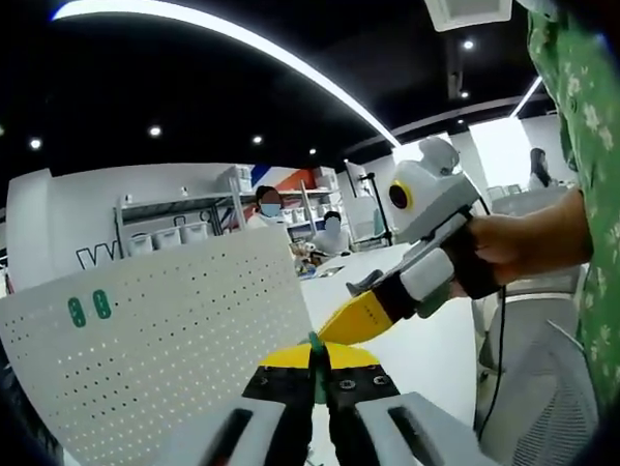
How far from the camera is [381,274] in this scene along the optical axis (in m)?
0.896

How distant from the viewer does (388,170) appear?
545.8cm

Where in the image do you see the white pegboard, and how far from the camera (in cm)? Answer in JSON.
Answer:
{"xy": [154, 345], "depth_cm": 25.5}

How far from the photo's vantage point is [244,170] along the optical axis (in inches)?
119.44

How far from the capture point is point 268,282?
48.6 cm

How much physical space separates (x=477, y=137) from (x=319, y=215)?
4.624 metres

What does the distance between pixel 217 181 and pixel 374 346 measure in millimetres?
3199

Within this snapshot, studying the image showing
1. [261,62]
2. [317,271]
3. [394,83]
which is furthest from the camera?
[394,83]

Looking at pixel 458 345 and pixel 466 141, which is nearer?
pixel 458 345

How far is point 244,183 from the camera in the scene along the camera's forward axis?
3006 mm

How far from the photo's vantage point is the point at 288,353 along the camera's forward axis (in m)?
0.089

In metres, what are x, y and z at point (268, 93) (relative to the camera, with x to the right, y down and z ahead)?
(-0.578, -1.923, 2.547)

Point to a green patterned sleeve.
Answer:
(589, 184)

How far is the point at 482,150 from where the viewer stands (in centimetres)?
394.4

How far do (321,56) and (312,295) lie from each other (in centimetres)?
263.5

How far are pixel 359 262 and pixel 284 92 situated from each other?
253.3cm

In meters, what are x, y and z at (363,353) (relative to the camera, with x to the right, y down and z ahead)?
(0.024, 0.053, 0.085)

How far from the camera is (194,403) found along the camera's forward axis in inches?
10.42

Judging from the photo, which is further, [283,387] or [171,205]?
[171,205]
